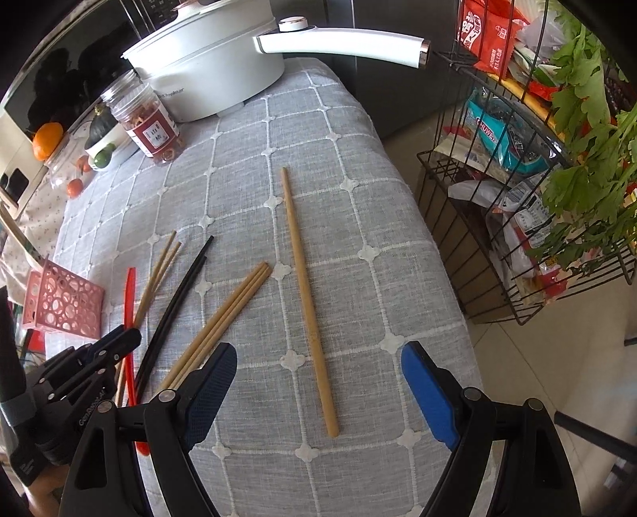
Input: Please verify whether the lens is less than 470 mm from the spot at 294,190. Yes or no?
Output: yes
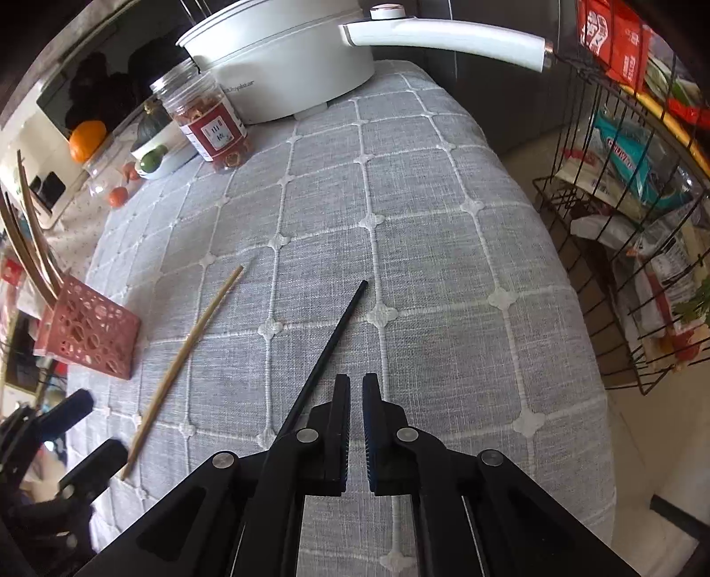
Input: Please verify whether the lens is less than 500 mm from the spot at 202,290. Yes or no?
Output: yes
